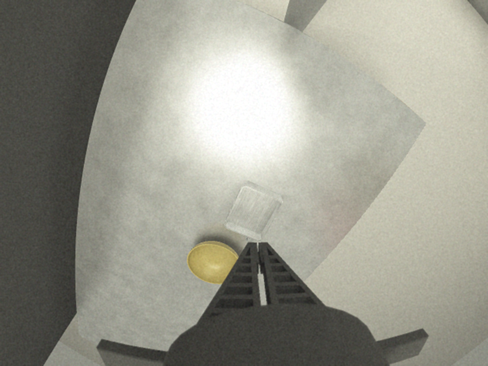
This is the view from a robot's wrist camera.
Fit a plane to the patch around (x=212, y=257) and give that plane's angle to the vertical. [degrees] 90 deg
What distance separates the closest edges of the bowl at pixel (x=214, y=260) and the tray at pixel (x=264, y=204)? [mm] 42 millimeters
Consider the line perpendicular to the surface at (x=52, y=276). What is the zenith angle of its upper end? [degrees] 90 deg
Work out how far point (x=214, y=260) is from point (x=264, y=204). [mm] 210 millimeters
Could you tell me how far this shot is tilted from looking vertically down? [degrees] 25 deg
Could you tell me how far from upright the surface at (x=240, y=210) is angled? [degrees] 90 deg
